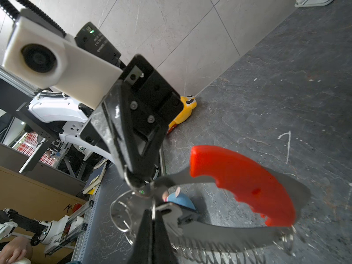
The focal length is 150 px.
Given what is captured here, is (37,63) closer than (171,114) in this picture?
Yes

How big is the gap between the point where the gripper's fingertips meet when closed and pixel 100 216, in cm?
69.6

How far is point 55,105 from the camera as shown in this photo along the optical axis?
284 millimetres

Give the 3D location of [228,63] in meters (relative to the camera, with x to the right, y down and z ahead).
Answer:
(0.217, -0.277, 0.678)

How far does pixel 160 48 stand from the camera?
0.59m

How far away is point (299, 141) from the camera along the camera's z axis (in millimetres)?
325

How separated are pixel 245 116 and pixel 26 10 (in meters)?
0.45

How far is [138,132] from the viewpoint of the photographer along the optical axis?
135 millimetres

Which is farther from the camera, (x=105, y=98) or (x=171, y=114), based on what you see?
(x=171, y=114)

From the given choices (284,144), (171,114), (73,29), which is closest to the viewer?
(171,114)

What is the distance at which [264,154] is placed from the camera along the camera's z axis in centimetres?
35.1

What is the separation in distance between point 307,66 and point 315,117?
0.14 meters

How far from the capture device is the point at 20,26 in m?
0.08

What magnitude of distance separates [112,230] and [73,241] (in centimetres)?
38.4

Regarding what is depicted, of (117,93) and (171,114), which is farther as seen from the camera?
(171,114)

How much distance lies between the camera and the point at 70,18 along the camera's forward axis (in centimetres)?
48.2

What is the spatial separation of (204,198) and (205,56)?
524mm

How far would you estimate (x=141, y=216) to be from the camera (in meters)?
0.10

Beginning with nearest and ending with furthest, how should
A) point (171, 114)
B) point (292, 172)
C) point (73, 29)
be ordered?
1. point (171, 114)
2. point (292, 172)
3. point (73, 29)

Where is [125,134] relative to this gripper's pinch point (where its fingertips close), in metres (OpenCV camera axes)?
(-0.019, -0.049, 0.005)

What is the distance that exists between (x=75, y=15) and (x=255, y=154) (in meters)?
0.70

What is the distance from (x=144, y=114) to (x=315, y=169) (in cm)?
31.1

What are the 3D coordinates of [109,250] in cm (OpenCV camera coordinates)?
(-23.2, 38.4, 48.1)

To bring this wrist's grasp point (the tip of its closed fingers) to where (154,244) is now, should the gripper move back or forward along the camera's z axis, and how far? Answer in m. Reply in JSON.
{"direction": "back", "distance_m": 0.029}

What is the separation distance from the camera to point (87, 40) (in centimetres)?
16.7

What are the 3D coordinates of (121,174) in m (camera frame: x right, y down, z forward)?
(-0.034, 0.024, 0.087)

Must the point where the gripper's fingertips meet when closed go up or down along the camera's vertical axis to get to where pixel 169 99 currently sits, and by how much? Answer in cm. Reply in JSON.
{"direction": "up", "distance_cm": 8.1}
